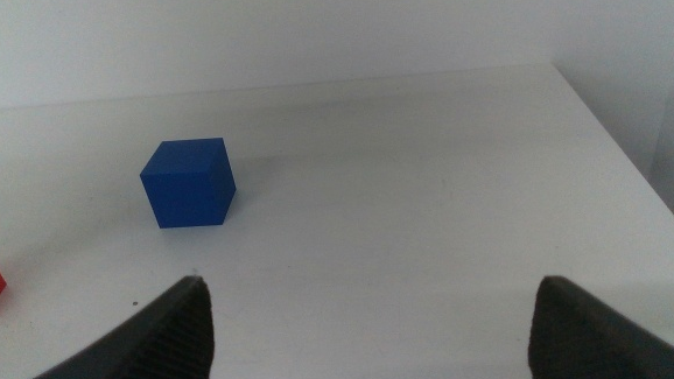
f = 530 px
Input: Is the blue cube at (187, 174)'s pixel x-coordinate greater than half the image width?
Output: no
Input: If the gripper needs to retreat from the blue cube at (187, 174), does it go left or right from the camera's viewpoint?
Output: right
